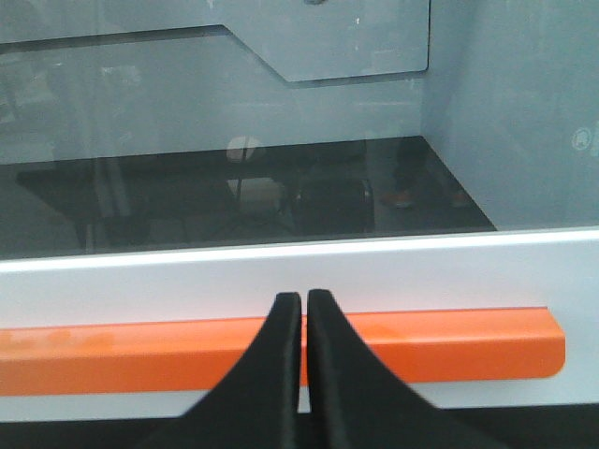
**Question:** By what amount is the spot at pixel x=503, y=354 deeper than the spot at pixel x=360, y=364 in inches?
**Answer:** 5.0 inches

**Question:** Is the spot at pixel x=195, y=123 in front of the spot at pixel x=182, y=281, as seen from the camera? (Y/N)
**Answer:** N

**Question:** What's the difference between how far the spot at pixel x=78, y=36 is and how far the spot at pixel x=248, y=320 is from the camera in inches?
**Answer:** 25.5 inches

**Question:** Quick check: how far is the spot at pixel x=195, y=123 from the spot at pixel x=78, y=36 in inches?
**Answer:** 10.4 inches

